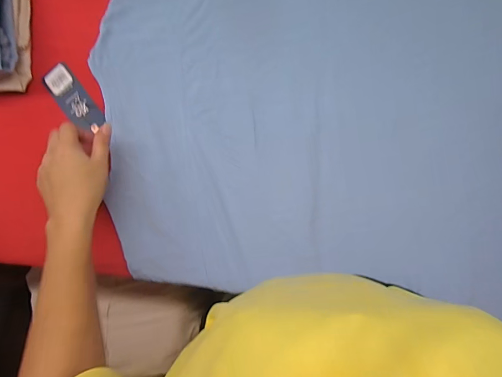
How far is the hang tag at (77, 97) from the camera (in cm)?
45.5
